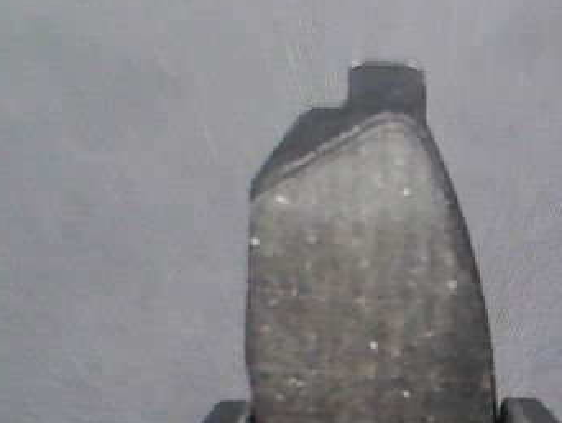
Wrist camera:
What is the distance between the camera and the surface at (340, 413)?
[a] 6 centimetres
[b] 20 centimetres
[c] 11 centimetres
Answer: c
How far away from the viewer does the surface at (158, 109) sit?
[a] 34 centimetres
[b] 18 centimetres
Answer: a
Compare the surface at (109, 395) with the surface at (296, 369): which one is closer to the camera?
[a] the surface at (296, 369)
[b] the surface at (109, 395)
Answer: a
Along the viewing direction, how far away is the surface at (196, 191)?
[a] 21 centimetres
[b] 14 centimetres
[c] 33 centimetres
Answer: c
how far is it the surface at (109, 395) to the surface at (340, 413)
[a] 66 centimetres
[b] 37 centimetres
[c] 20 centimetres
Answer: c
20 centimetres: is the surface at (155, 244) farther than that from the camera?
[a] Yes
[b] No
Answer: a
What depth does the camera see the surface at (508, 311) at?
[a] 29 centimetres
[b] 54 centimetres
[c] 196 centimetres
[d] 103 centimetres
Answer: a
